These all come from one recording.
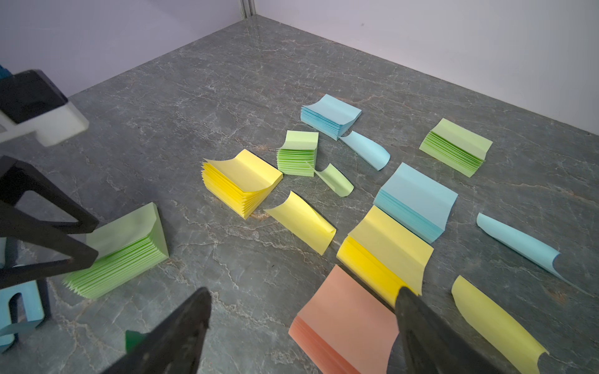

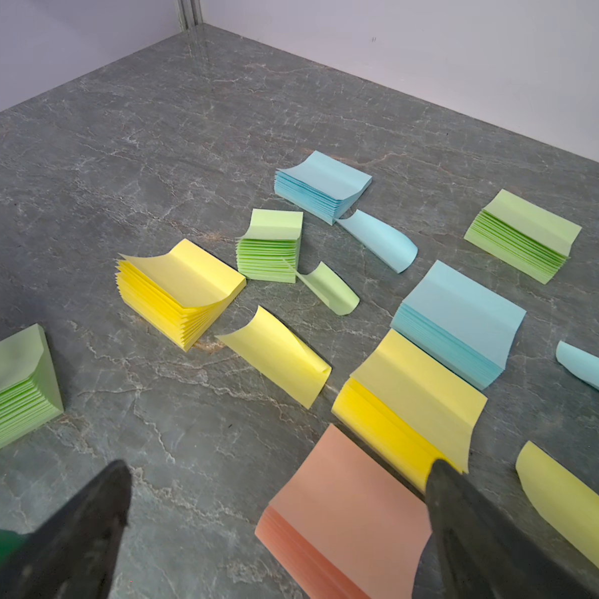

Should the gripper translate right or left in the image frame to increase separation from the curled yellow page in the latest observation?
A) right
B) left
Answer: B)
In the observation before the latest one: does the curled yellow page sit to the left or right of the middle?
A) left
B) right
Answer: B)
